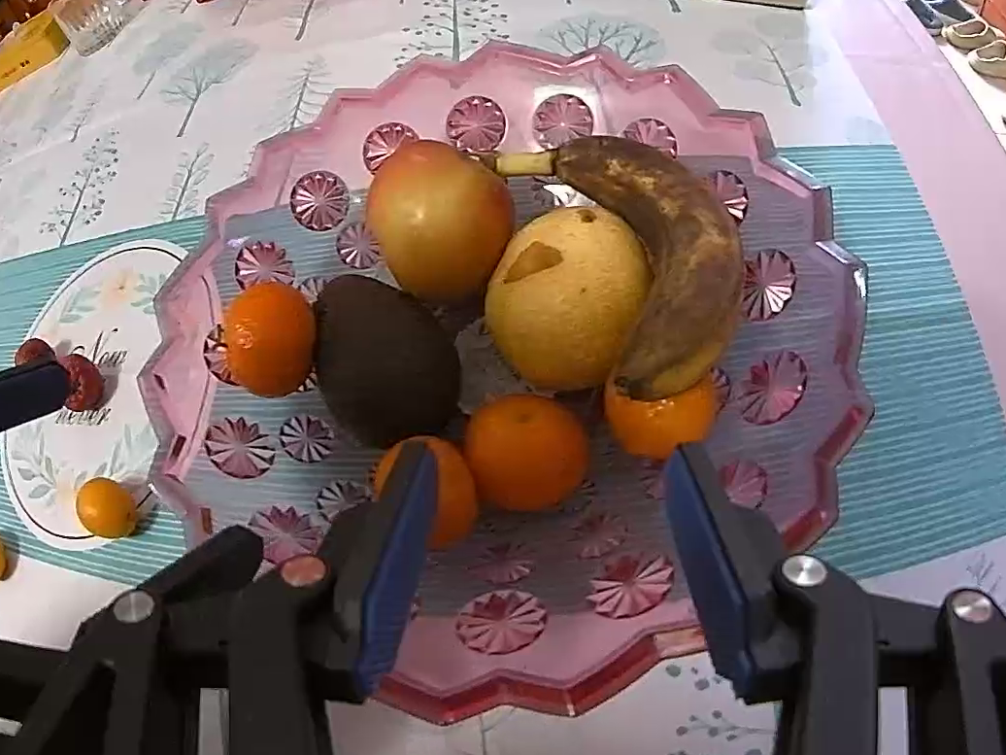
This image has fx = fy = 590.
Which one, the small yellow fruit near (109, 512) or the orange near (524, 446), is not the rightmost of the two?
the small yellow fruit
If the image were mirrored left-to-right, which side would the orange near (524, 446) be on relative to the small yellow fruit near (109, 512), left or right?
left
